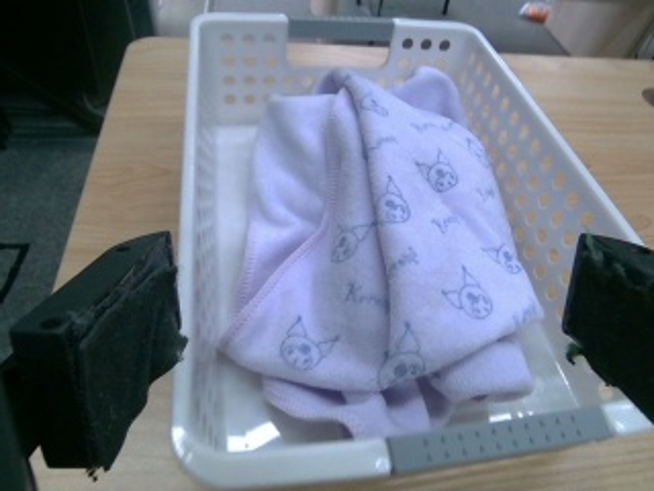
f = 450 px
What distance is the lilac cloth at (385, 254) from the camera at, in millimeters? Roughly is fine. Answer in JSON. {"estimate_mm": 209}
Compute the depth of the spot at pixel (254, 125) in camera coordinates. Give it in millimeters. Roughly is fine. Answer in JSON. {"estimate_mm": 359}
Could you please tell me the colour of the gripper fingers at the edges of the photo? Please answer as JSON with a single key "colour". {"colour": "black"}
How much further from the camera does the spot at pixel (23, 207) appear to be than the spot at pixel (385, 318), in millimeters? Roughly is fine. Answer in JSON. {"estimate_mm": 892}
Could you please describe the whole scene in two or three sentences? A white plastic basket with perforated sides and grey strips at its ends sits on a light wooden table, holding a crumpled lilac cloth printed with dark cartoon faces and lettering. Two black gripper fingers show at the left and right edges of the photo. Behind the table, the background is partly dark, with a grey surface visible at the top.
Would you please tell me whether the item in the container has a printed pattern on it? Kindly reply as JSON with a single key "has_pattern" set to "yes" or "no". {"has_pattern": "yes"}
